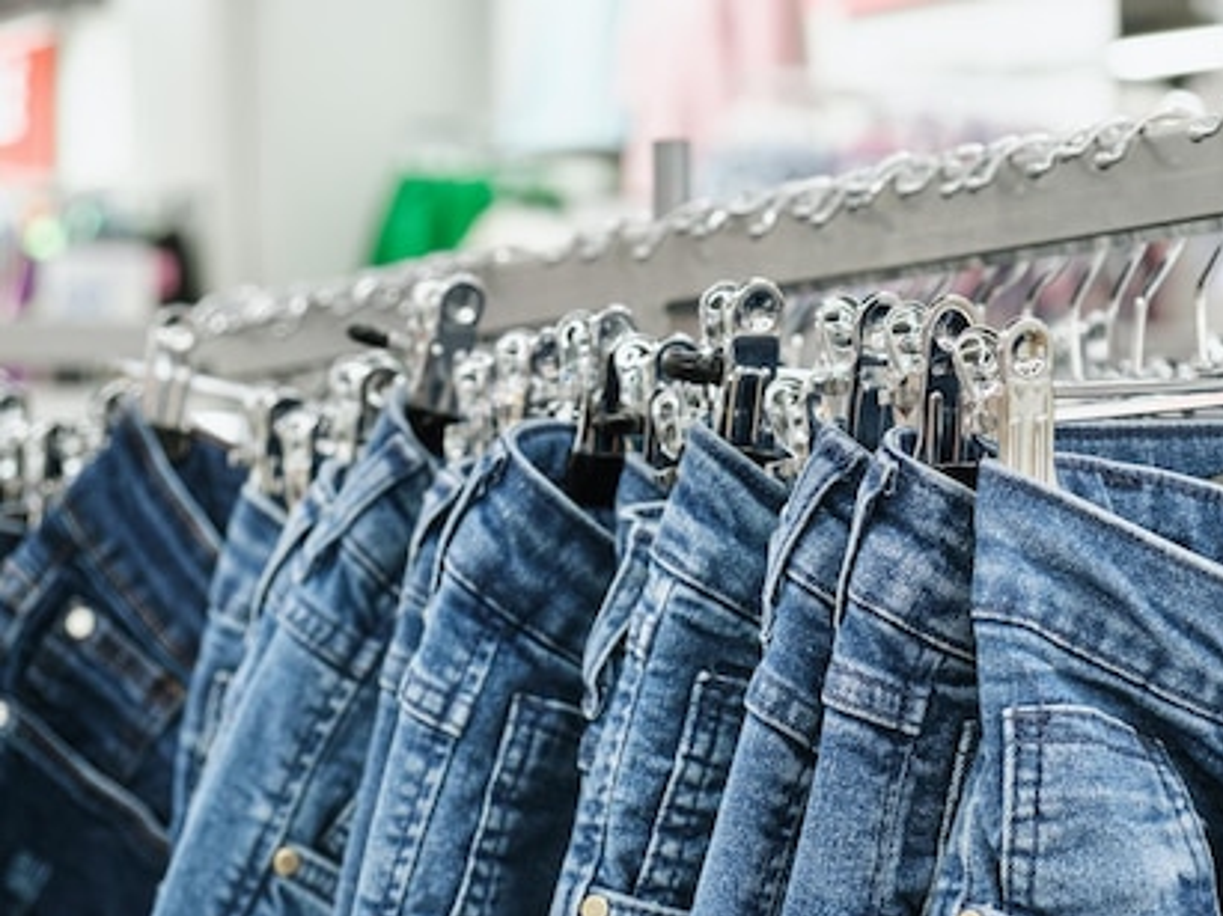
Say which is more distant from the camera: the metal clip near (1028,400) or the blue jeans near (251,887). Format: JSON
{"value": "blue jeans"}
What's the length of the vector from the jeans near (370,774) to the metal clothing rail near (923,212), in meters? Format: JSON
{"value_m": 0.273}
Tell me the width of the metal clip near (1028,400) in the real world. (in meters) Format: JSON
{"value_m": 0.012}
